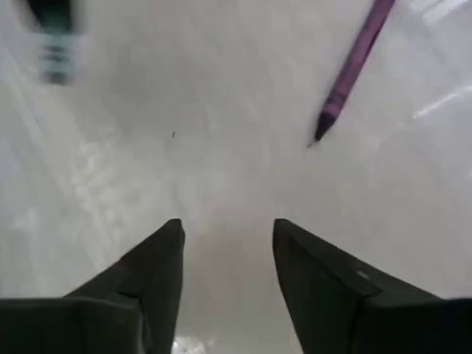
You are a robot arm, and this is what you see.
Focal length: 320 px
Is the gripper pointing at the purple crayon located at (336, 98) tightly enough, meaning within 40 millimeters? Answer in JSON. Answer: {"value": false}
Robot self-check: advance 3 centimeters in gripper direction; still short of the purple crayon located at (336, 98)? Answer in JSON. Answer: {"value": true}
